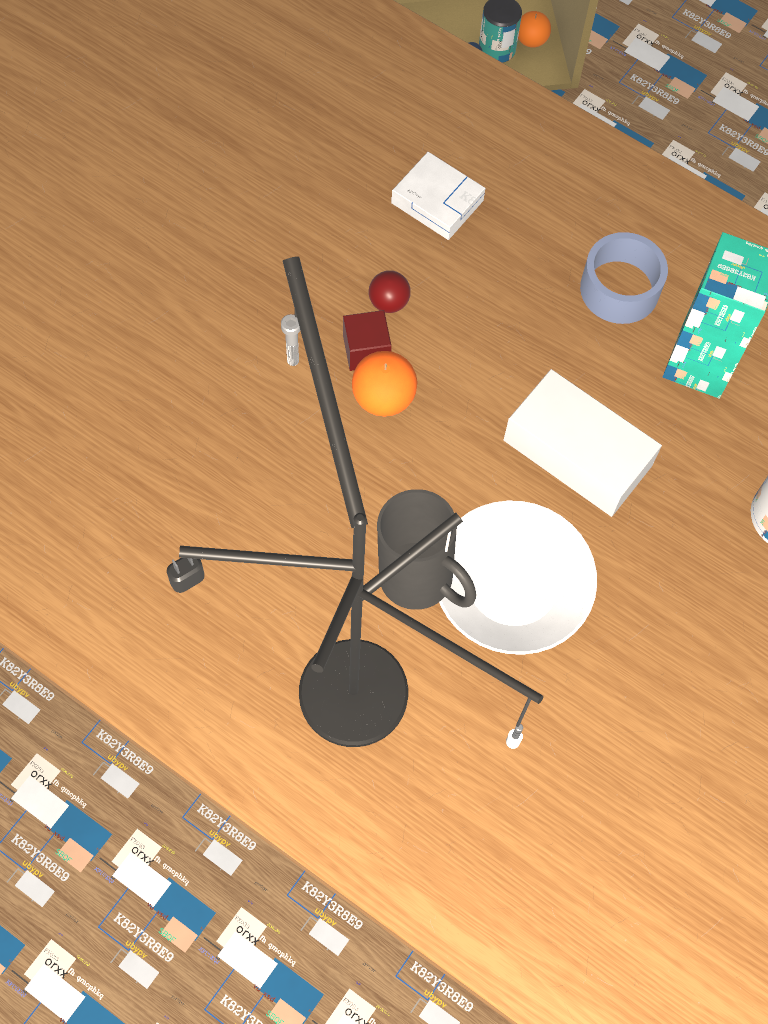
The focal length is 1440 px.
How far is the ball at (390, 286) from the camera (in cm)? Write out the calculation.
Real span ≈ 4.7 cm
Opposite edges: (390, 270), (390, 312)
Apparent span = 312 - 270 = 42 px
Distance = focal length * real span / apparent span = 1440 * 4.7 / 42 = 161.1 cm
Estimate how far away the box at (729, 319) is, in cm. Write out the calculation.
Real span ≈ 7.0 cm
Opposite edges: (692, 303), (755, 330)
Apparent span = sqrt((755 - 692)^2 + (330 - 303)^2) = 69 px
Distance = focal length * real span / apparent span = 1440 * 7.0 / 69 = 146.1 cm
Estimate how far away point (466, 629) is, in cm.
148.3
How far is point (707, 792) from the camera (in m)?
1.445
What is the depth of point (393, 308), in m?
1.623
